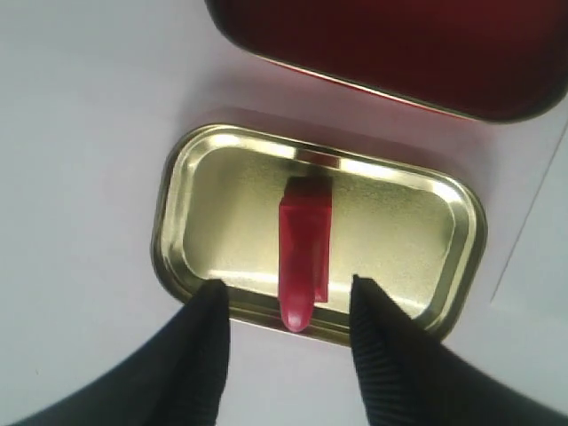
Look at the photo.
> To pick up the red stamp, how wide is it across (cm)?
1.9 centimeters
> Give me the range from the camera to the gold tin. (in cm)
19.4 centimeters
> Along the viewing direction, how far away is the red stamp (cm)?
16.7 centimeters
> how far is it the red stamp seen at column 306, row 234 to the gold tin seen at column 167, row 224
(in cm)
6.6 centimeters
